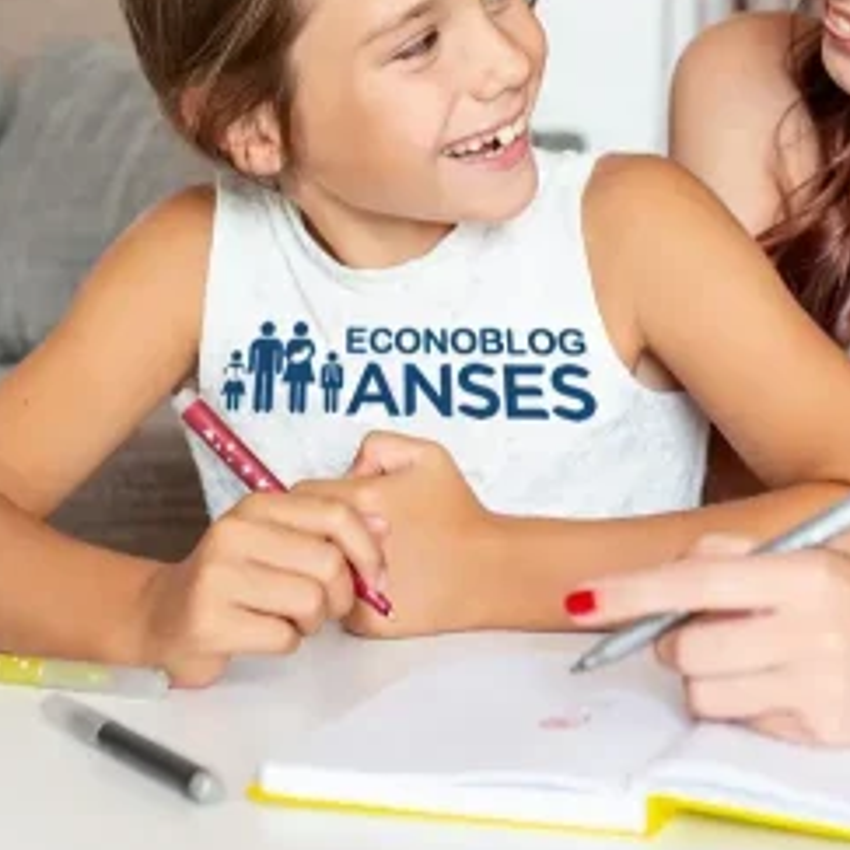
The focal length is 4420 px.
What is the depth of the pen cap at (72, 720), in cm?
150.0
